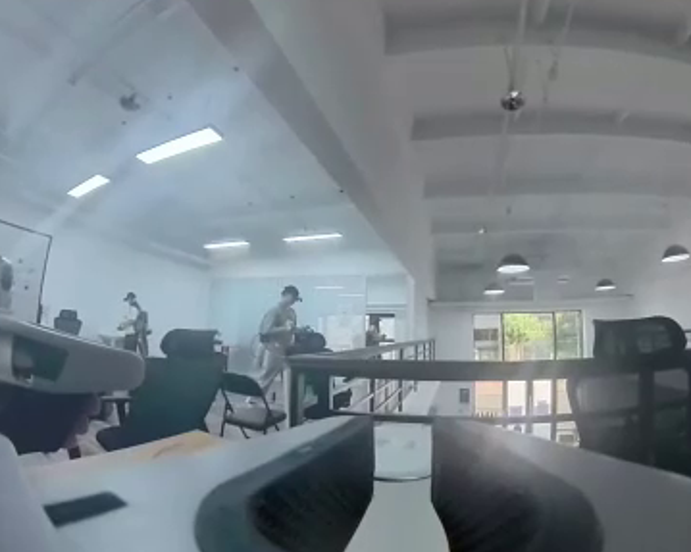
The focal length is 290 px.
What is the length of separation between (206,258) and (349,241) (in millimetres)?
3743

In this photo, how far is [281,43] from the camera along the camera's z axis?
0.989m

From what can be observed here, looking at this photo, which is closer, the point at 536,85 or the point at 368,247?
the point at 536,85

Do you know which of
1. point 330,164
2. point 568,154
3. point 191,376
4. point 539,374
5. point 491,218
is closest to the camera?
point 539,374

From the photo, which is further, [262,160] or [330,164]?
[262,160]

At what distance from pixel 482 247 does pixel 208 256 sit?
6380mm

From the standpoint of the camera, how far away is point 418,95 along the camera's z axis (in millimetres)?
2815

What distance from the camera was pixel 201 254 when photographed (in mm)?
7078

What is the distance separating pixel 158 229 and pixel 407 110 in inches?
226.35

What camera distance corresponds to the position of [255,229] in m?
6.645

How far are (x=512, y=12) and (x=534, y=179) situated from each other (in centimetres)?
285.3

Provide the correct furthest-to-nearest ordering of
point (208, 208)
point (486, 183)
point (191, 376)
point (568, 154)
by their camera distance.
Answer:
point (208, 208), point (486, 183), point (568, 154), point (191, 376)

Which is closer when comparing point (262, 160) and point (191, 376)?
point (191, 376)

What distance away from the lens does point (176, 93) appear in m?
2.980

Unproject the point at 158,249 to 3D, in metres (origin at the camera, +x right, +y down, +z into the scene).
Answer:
(-4.082, -0.561, 6.064)

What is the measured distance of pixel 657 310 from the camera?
3480 millimetres

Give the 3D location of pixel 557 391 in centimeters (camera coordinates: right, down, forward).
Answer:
(440.7, 255.6, 491.7)

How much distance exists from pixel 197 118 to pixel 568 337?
715.0 cm

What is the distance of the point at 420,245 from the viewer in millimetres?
4676

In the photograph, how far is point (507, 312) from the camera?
16.940ft

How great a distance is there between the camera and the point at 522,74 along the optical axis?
2181 millimetres

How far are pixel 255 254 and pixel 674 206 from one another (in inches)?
344.38

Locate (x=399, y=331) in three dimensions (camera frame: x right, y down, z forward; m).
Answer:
(1.013, 1.082, 5.473)
